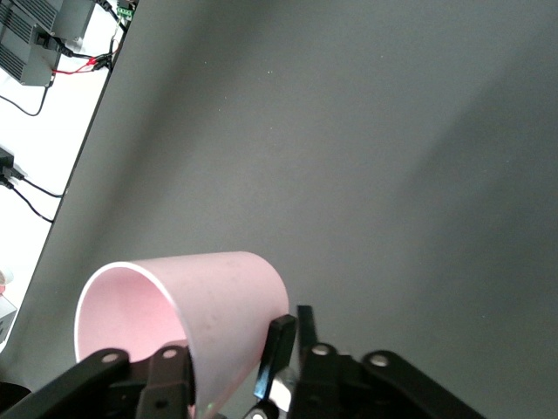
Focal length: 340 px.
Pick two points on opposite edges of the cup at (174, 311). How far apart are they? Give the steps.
True span ≈ 8.2 cm
Opposite edges: (93, 275), (262, 351)
Apparent span = √((262 − 93)² + (351 − 275)²) = 185 px
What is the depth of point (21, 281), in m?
0.827
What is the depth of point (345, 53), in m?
0.465
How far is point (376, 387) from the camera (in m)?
0.103
